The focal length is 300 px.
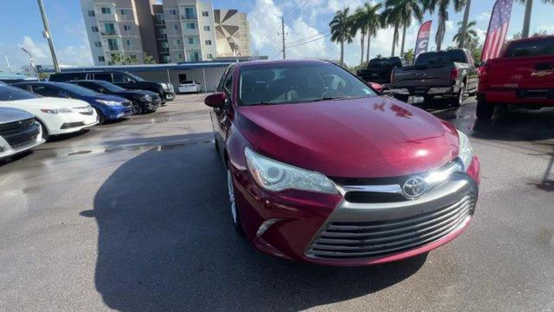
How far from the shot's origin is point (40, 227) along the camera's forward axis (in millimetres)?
3135

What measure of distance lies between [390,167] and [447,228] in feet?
2.16

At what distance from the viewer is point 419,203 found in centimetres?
178

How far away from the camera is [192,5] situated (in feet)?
188

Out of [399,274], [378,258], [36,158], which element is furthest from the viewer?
[36,158]

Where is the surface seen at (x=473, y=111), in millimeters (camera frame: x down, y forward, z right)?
(-1314, 8797, 5769)

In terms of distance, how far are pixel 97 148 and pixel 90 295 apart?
542 centimetres

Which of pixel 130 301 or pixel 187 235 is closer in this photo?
pixel 130 301

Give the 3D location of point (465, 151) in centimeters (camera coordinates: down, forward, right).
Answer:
(-3, 223, 140)

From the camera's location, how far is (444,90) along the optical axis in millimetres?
8328

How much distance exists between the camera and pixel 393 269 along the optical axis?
224 cm

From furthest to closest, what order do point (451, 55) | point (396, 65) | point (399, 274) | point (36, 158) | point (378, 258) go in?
1. point (396, 65)
2. point (451, 55)
3. point (36, 158)
4. point (399, 274)
5. point (378, 258)

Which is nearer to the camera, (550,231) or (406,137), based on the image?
(406,137)

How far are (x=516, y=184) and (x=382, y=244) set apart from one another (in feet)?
9.57

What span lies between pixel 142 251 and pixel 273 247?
137 cm

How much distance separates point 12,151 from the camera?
539 cm

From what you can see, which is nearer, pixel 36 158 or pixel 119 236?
pixel 119 236

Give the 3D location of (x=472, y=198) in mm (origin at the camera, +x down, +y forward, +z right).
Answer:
(290, 2072, 1347)

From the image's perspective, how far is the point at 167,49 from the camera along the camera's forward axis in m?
64.5

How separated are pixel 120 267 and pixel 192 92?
32.9m

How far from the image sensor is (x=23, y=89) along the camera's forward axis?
27.8 ft

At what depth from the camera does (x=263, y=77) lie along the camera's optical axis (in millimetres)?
3389

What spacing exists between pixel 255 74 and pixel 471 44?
7020 centimetres
